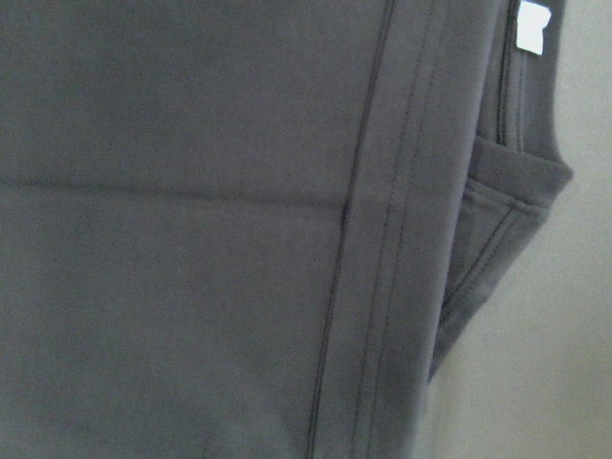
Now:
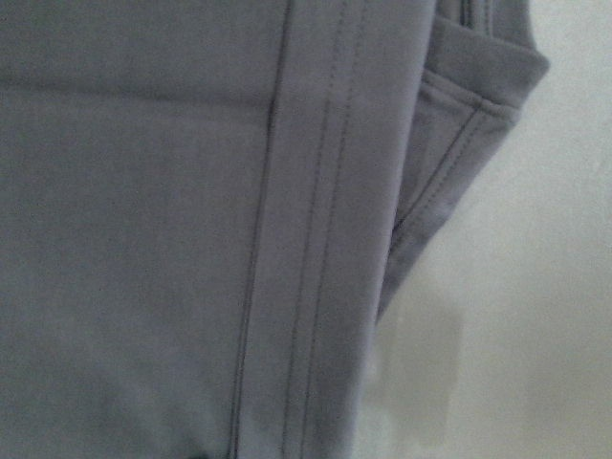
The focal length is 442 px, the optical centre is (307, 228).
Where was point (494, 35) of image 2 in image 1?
[525, 151]
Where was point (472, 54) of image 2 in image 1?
[507, 166]
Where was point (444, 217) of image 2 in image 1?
[485, 296]
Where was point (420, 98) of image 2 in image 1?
[464, 201]
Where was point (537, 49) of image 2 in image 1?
[563, 161]
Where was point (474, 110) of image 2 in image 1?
[510, 209]
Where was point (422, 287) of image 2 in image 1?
[468, 353]
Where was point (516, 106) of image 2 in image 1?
[546, 206]
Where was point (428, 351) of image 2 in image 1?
[474, 408]
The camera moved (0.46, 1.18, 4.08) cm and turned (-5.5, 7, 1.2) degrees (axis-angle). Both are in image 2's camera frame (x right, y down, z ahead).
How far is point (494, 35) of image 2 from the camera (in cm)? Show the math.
Match in image 1: (525, 151)
Lens distortion: small
With the camera's turn undone = (525, 151) rotated by (5.5, -7, -1.2) degrees = (463, 108)
Disparity in y = 108 - 35 = 73 px
Pixels from centre = 108 - 228 = -120 px
Depth = (focal length * move down - pixels from centre * move ahead) / disparity = (442 * 1.18 - (-120) * 4.08) / 73 = (521.56 - (-489.6)) / 73 = 1011.16 / 73 = 13.9 cm
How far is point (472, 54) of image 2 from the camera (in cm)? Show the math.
Match in image 1: (507, 166)
Lens distortion: small
With the camera's turn undone = (507, 166) rotated by (5.5, -7, -1.2) degrees = (446, 122)
Disparity in y = 122 - 54 = 68 px
Pixels from centre = 122 - 228 = -106 px
Depth = (focal length * move down - pixels from centre * move ahead) / disparity = (442 * 1.18 - (-106) * 4.08) / 68 = (521.56 - (-432.48)) / 68 = 954.04 / 68 = 14.0 cm
